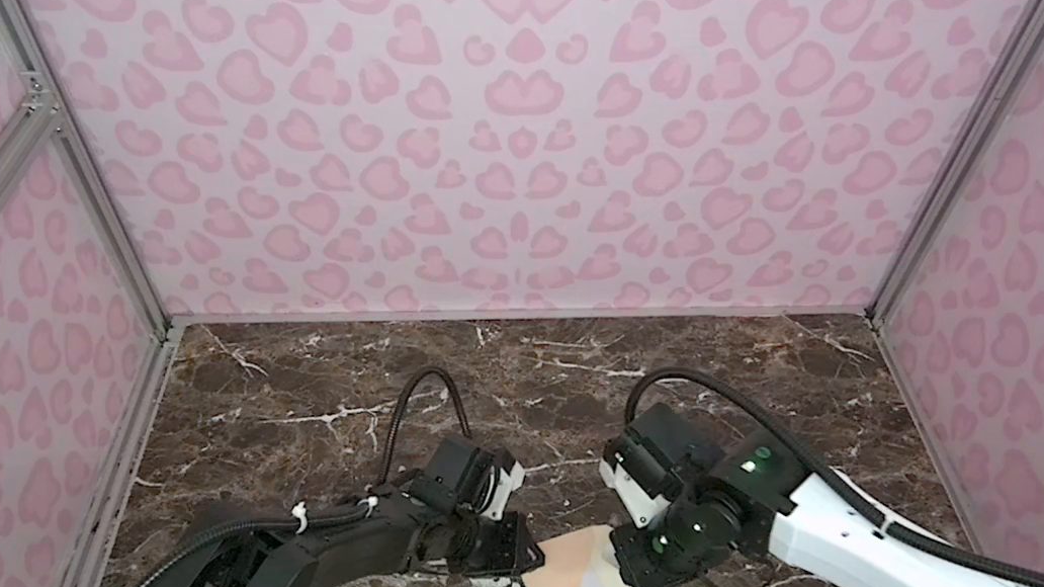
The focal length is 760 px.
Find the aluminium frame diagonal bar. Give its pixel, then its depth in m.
(7, 158), 0.854 m
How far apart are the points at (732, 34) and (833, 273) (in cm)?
45.7
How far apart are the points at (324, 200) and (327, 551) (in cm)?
68.0
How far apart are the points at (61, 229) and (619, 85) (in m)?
0.764
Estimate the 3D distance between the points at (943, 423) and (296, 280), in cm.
101.4
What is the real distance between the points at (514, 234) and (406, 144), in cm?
21.7
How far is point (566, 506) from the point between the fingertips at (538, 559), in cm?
11.4
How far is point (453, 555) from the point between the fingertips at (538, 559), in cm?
15.6
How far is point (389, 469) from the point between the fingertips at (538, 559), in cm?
24.7
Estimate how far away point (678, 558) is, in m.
0.661
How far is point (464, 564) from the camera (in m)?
0.812
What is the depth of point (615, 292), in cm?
124.7
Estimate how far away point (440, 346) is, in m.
1.197
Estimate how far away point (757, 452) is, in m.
0.562
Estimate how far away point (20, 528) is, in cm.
92.6
